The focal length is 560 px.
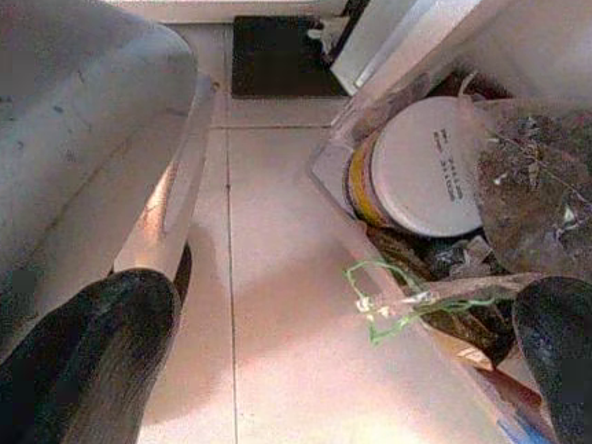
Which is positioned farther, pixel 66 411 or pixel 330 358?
pixel 330 358

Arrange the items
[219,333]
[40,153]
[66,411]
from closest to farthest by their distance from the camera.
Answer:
[66,411] → [40,153] → [219,333]

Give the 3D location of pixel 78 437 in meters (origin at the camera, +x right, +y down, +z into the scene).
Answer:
(-0.025, 0.025, 0.063)

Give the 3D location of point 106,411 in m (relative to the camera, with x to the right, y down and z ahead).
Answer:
(-0.024, 0.024, 0.070)

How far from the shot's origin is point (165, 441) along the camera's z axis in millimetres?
509

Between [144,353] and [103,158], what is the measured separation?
5.3cm

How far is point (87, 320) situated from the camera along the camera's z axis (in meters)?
0.07

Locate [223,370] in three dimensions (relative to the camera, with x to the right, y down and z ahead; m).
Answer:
(-0.068, 0.140, 0.519)

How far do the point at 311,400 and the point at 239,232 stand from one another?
0.17 m

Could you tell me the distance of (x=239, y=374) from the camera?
20.46 inches

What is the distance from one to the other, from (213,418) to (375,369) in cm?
16.0

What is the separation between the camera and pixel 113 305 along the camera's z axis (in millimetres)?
77

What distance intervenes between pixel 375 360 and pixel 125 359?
477mm

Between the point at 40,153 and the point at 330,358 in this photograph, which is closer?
the point at 40,153

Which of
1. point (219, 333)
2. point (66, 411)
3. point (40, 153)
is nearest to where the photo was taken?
point (66, 411)

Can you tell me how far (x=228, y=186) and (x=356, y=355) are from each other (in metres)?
0.20

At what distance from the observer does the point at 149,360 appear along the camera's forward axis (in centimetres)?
8.6

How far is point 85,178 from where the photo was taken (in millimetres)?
112

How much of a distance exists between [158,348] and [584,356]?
6.6cm

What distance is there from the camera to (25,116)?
10.2 centimetres

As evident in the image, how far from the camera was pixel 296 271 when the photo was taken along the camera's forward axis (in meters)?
0.53

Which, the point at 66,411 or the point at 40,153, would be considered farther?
the point at 40,153

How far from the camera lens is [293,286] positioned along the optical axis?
53.1 centimetres
